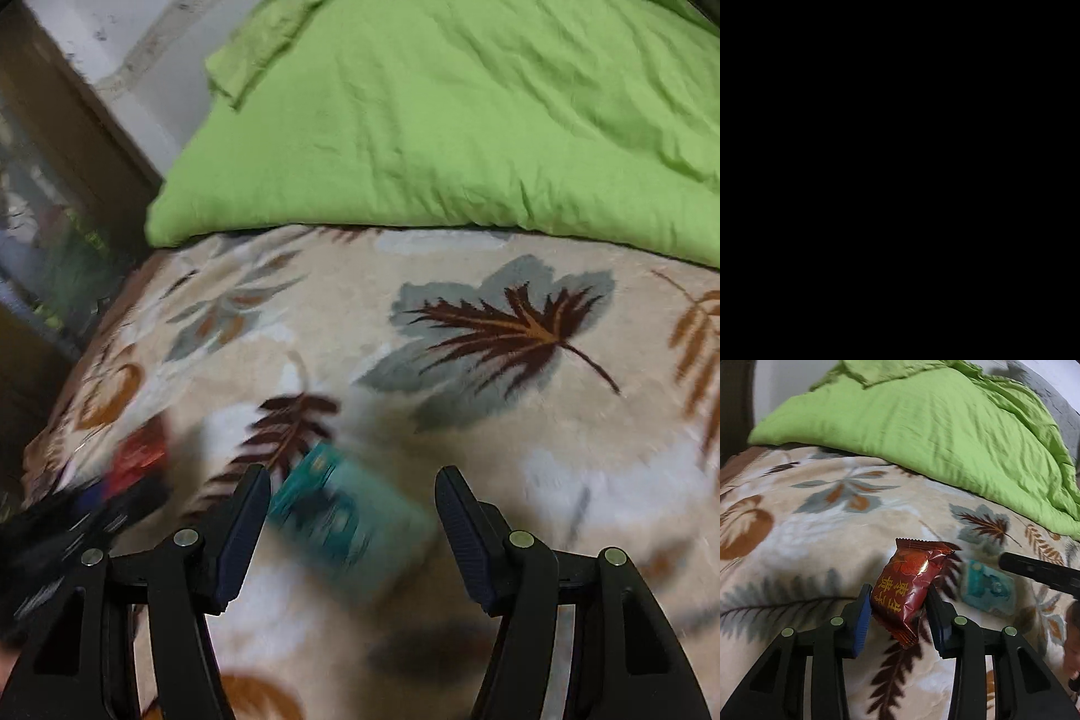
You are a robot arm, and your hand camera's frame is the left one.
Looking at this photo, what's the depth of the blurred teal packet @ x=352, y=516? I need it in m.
I'd estimate 0.137 m.
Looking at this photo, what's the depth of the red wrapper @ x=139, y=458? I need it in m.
I'd estimate 0.150 m.
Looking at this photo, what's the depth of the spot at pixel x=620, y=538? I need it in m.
I'd estimate 0.099 m.
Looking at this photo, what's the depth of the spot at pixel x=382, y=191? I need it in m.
I'd estimate 0.272 m.
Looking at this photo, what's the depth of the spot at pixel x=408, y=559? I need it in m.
I'd estimate 0.135 m.
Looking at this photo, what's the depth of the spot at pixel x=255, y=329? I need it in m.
I'd estimate 0.266 m.
